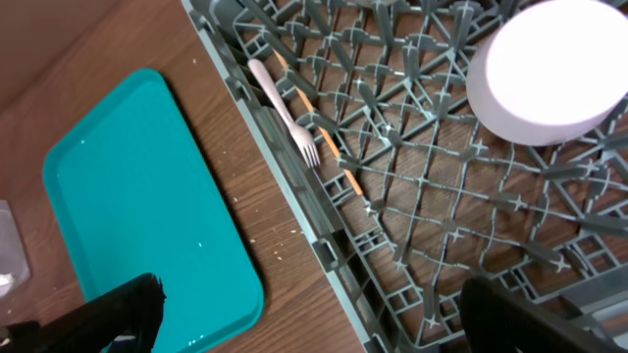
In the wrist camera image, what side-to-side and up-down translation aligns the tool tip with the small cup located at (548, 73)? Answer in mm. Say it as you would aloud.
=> Right one hundred seventy-three millimetres, up forty-three millimetres
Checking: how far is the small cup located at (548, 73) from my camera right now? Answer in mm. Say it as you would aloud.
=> Two hundred thirty-two millimetres
